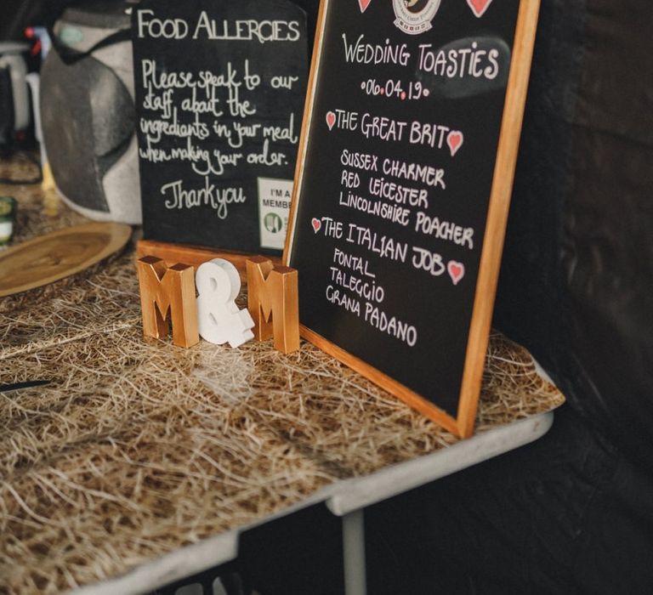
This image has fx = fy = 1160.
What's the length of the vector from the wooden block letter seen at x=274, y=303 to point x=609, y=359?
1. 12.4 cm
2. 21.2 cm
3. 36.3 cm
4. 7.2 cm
3.
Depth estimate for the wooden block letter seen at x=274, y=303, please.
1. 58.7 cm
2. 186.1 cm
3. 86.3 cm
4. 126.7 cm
4.
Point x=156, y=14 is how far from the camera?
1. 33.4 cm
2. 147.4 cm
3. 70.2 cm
2.
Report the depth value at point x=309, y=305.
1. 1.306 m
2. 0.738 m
1.
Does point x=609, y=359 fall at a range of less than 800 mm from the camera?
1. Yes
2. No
2.
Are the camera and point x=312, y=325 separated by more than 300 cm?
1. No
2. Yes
1.
